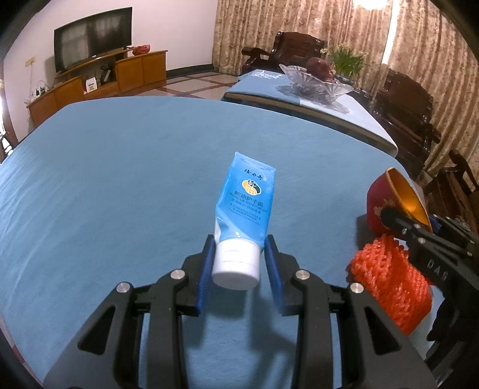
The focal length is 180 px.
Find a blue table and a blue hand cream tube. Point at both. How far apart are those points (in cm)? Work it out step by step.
Blue table: at (120, 179), depth ≈ 19.3 cm
Blue hand cream tube: at (244, 206), depth ≈ 12.8 cm
Offset across the image ≈ 15.4 cm
Depth offset = 19.3 - 12.8 = 6.5 cm
Straight-line distance = √(offset across the image² + depth offset²) = √(15.4² + 6.5²) = 16.7 cm
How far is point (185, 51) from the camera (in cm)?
238.3
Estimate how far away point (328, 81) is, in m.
0.471
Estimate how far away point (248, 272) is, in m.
0.089
